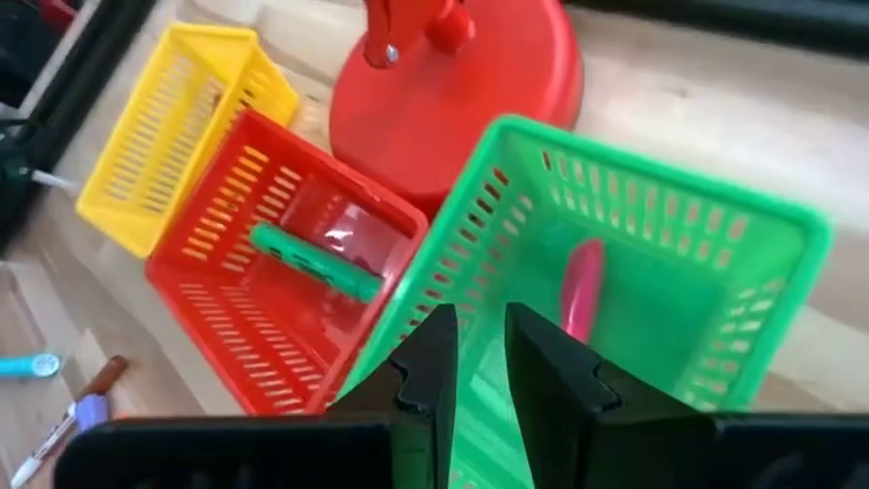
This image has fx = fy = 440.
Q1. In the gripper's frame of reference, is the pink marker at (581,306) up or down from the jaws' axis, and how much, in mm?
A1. 34 down

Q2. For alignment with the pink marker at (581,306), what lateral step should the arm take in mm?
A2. 48 to the right

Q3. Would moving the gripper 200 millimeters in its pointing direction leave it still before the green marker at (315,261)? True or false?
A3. False

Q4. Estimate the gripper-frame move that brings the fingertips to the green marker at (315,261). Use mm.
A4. 82 to the left; 40 down; 129 forward

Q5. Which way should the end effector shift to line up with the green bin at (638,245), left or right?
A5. right

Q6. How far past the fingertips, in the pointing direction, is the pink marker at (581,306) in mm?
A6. 68

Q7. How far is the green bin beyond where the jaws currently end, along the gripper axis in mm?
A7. 78

